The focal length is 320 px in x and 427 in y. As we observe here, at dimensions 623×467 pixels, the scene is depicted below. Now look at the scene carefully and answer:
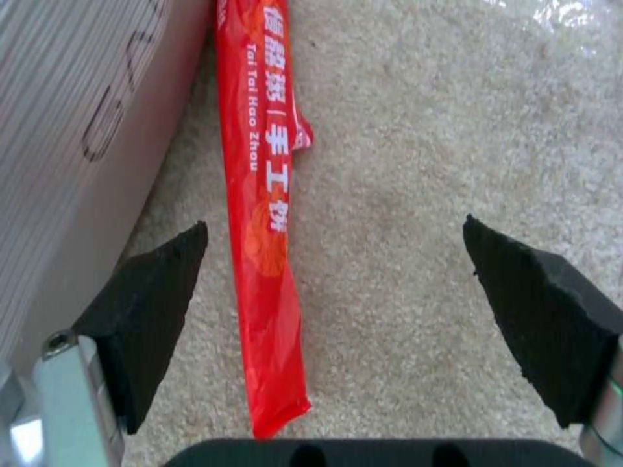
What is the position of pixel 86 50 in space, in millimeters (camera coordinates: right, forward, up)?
(-73, 102, 45)

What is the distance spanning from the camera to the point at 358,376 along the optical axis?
6.83 inches

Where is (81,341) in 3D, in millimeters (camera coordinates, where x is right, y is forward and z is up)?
(-50, 69, -18)

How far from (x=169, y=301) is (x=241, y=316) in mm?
57

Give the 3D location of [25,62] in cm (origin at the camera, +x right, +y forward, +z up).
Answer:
(-7.8, 8.6, 3.5)

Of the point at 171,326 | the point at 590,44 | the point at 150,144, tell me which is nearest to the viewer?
the point at 171,326

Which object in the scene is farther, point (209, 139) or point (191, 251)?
point (209, 139)

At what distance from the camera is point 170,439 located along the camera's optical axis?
6.53 inches

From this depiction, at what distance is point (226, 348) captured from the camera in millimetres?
176

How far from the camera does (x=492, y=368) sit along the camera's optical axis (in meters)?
0.175

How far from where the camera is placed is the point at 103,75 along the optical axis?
0.110 meters

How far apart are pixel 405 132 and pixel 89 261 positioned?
179mm

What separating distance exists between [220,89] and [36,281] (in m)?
0.105

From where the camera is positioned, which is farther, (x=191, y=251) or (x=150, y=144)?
(x=150, y=144)

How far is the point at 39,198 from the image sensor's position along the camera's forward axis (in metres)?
0.101

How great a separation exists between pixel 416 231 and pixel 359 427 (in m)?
0.090

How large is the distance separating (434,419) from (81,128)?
18.8 centimetres

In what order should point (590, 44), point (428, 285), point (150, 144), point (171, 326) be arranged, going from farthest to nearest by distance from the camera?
point (590, 44)
point (428, 285)
point (150, 144)
point (171, 326)

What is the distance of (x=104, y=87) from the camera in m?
0.113

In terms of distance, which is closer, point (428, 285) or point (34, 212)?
point (34, 212)

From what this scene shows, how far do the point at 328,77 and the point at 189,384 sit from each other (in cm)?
16.4

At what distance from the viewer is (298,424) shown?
16.9cm

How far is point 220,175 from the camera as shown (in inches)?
7.74
